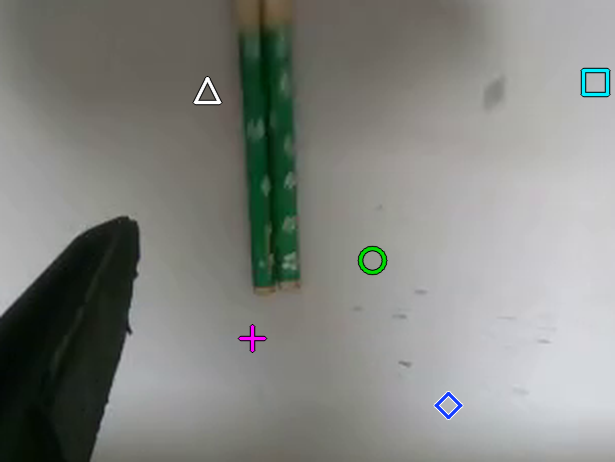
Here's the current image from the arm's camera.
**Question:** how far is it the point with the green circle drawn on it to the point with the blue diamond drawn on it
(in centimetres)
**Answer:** 6.2

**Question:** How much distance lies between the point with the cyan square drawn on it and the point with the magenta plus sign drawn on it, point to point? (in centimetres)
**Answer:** 14.1

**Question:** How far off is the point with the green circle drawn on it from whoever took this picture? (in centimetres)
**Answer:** 22.2

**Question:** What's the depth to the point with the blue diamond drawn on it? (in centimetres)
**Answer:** 23.6

